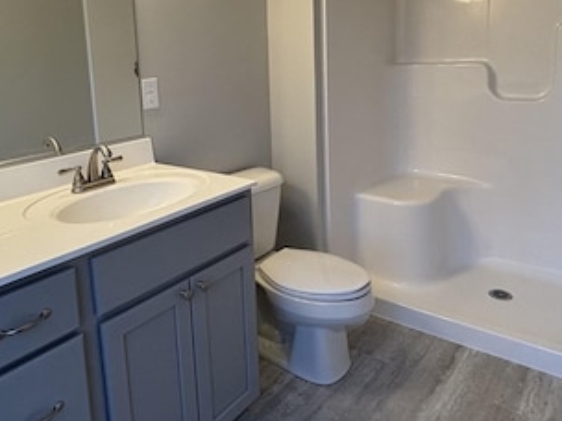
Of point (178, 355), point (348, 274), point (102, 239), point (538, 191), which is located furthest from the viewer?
point (538, 191)

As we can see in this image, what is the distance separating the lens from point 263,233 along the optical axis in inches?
84.5

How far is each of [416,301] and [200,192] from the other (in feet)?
4.46

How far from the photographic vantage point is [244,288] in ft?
5.47

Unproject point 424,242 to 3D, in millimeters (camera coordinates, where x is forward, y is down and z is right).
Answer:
(2505, 135, 704)

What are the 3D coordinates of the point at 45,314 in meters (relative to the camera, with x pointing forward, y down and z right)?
(1.09, 0.21, -0.50)

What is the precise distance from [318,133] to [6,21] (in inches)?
53.1

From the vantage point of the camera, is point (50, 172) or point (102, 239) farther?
point (50, 172)

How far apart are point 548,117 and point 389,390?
58.8 inches

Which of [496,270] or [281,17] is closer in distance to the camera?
[281,17]

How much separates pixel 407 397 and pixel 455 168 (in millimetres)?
1290

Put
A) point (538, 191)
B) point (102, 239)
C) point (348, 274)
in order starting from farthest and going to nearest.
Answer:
point (538, 191), point (348, 274), point (102, 239)

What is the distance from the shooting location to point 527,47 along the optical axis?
7.72ft

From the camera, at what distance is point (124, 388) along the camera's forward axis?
131 centimetres

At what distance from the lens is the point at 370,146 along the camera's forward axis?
103 inches

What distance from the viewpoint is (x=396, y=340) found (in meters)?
2.31

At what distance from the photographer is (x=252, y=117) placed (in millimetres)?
2240

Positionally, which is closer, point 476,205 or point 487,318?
point 487,318

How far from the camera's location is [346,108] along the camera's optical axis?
2.37 metres

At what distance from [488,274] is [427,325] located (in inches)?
22.3

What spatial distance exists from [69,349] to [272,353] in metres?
1.21

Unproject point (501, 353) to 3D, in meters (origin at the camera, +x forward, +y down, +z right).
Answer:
(2.17, 0.56, 0.90)

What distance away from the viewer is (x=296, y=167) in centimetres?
235
